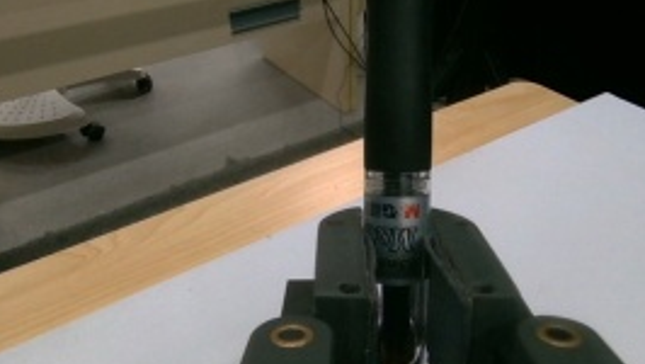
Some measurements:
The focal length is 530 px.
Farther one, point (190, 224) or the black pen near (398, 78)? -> point (190, 224)
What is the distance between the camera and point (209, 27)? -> approx. 1.44 m
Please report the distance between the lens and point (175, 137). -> approx. 1.71 m
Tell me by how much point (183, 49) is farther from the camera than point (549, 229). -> approx. 1.05 m
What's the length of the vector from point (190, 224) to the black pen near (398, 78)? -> approx. 0.37 m
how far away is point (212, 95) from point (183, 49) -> approx. 0.52 m
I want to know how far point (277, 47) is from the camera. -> approx. 2.07 m
